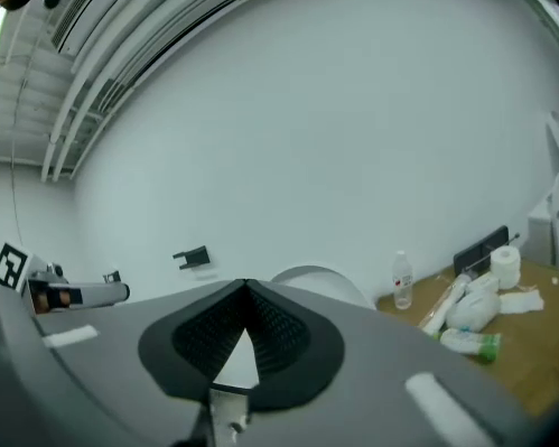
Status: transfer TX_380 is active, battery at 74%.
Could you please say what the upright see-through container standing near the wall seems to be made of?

It seems to be made of clear plastic.

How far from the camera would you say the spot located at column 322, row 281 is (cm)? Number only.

47.6

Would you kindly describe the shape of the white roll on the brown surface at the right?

The white roll is cylindrical.

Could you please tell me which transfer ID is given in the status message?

The transfer ID is TX_380.

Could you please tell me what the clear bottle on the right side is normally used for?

It is normally used for holding water or another drink.

